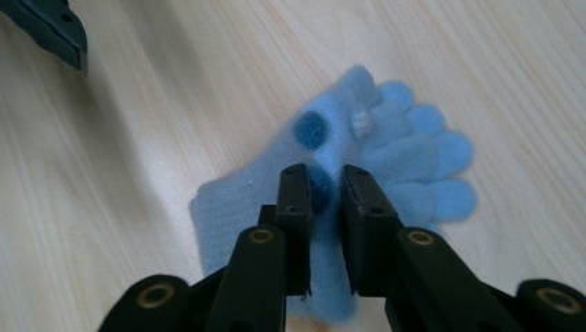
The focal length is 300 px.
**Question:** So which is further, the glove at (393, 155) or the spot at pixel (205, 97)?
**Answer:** The spot at pixel (205, 97)

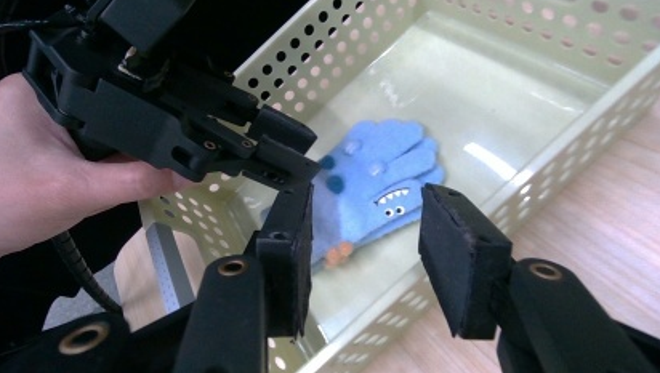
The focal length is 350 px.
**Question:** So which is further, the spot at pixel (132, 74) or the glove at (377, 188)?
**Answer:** The glove at (377, 188)

